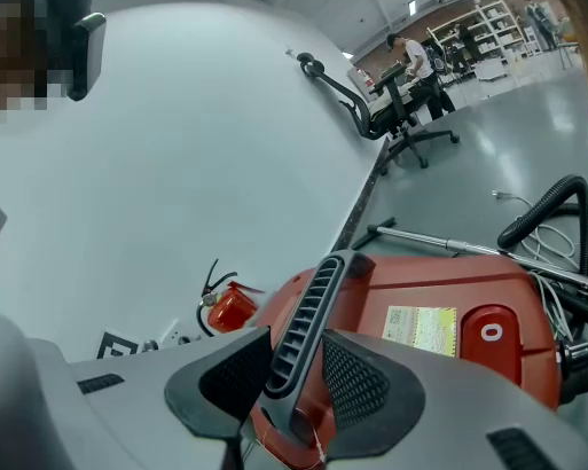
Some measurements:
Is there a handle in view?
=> yep
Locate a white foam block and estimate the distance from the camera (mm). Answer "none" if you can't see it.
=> none
